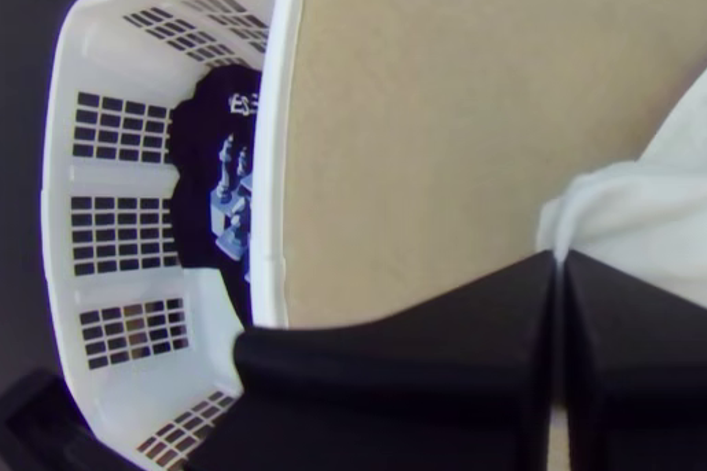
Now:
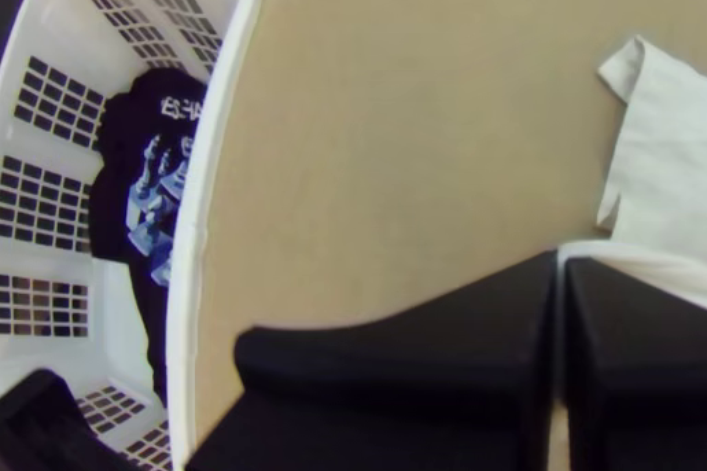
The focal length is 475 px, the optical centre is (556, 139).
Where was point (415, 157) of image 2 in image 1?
[503, 160]
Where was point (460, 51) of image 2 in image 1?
[542, 29]
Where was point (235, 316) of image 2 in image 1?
hidden
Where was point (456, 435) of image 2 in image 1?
on the gripper
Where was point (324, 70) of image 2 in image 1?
[386, 68]
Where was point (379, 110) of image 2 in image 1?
[456, 109]
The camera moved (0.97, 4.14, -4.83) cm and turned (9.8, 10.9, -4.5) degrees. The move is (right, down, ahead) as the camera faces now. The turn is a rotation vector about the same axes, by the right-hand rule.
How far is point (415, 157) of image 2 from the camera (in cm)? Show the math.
In image 1: (503, 160)
Lens distortion: small
Corrected for the turn = (503, 160) rotated by (-9.8, -10.9, 4.5) degrees = (401, 237)
Parallax in y = 237 - 157 = 80 px
Pixels from centre = 237 - 139 = 98 px
Depth = (focal length × move down - pixels from centre × move ahead) / parallax = (475 × 4.14 - 98 × (-4.83)) / 80 = (1966.5 - (-473.34)) / 80 = 2439.84 / 80 = 30.5 cm
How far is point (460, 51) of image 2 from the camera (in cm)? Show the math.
In image 1: (542, 29)
Lens distortion: small
Corrected for the turn = (542, 29) rotated by (-9.8, -10.9, 4.5) degrees = (457, 106)
Parallax in y = 106 - 51 = 55 px
Pixels from centre = 106 - 139 = -33 px
Depth = (focal length × move down - pixels from centre × move ahead) / parallax = (475 × 4.14 - (-33) × (-4.83)) / 55 = (1966.5 - 159.39) / 55 = 1807.11 / 55 = 32.9 cm
